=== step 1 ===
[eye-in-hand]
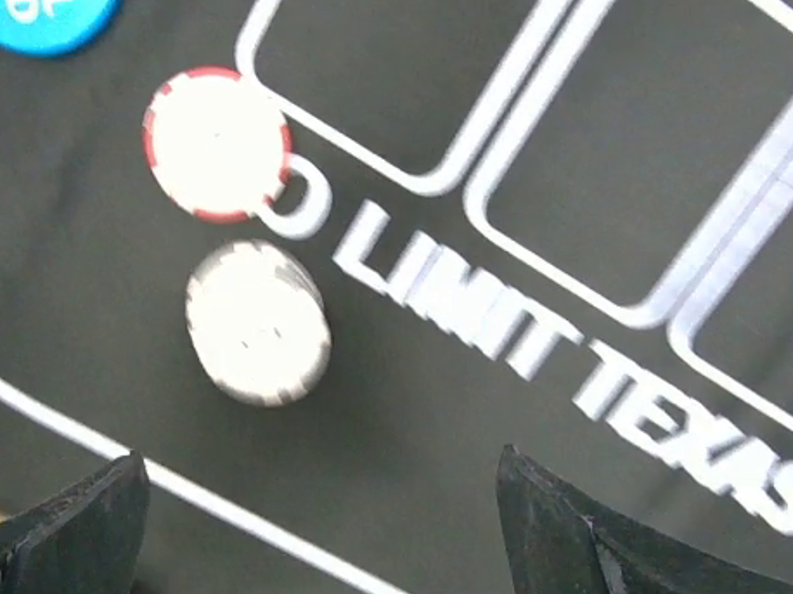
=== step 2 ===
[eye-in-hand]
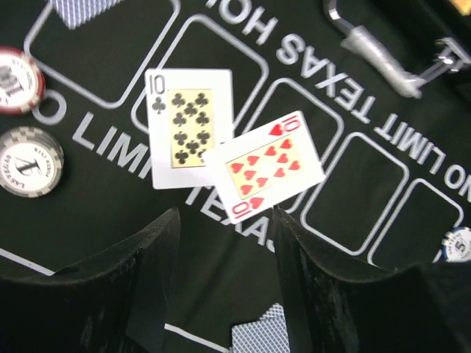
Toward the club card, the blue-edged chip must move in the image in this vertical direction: up.
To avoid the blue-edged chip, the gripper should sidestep left.
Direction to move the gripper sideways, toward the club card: left.
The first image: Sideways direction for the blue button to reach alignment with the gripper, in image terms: right.
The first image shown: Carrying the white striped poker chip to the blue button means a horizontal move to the left in the frame.
